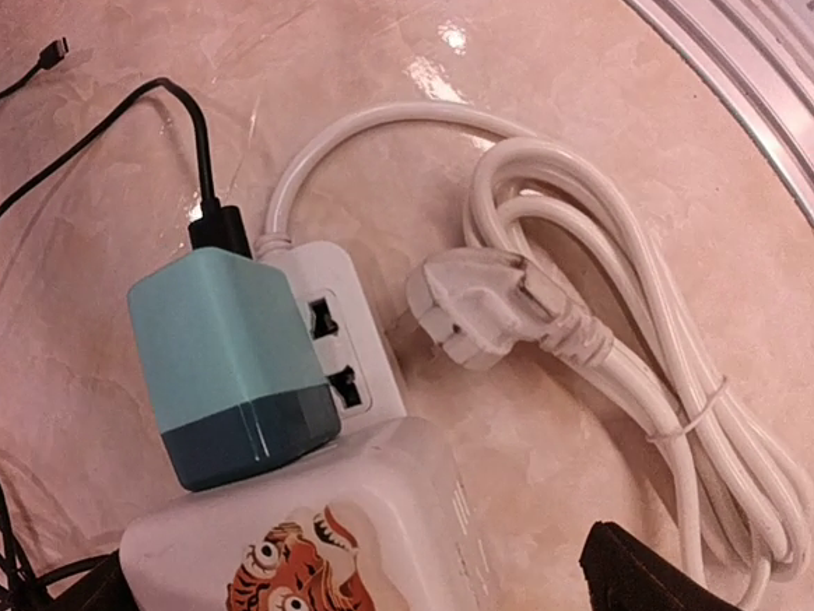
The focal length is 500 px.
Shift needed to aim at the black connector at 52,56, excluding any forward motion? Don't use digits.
left: six inches / up: five inches
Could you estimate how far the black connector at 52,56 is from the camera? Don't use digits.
seven inches
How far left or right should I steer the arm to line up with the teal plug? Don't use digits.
left: one inch
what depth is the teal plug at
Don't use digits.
three inches
